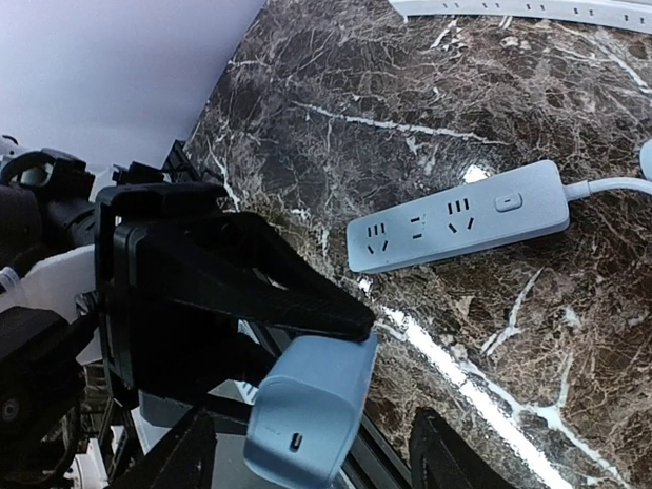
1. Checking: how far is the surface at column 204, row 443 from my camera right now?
7.3cm.
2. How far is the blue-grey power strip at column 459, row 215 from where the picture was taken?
23.6cm.
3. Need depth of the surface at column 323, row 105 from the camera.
39.1cm.
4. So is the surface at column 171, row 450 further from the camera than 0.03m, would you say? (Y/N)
Y.
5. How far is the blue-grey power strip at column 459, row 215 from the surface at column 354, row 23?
29.2cm.
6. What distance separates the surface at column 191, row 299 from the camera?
10.6cm.
